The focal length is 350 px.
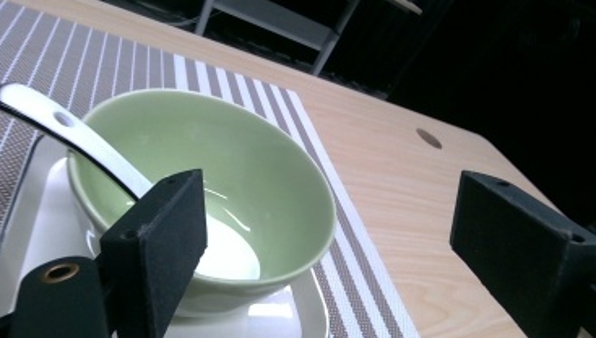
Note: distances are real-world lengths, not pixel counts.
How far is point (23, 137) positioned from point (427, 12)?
2.638 metres

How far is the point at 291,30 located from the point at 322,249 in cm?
204.7

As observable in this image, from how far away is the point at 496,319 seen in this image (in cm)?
29.5

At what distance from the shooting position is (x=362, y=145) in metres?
0.425

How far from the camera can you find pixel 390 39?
2487 millimetres

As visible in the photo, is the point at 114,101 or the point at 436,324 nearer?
the point at 114,101

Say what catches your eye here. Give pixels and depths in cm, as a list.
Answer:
- white ceramic soup spoon [77,140]: 13.0 cm
- pale green glazed ceramic bowl [223,158]: 21.6 cm
- white square tray [38,216]: 17.8 cm

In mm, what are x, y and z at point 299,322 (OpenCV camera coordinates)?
(1, 88, 201)

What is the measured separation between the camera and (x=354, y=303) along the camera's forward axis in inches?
9.29

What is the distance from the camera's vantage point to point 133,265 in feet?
0.205

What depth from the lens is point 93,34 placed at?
327mm

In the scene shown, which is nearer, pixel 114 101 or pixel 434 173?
pixel 114 101

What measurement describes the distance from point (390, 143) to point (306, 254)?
0.338 metres

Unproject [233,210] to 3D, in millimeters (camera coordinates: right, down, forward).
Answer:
(-40, 26, 220)

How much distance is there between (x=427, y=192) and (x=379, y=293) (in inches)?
7.67

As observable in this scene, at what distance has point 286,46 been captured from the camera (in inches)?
96.52

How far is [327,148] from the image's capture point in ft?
1.244

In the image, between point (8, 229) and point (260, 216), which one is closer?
point (8, 229)
